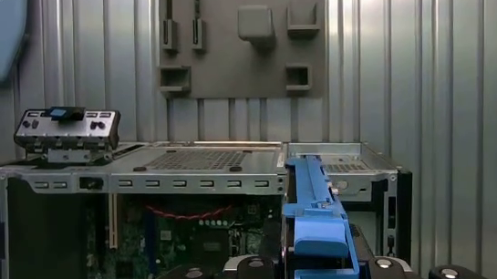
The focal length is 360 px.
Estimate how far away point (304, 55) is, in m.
0.454
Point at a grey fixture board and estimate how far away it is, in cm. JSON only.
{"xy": [242, 13], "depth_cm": 31.3}
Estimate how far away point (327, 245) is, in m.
0.119
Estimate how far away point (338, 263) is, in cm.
12.1
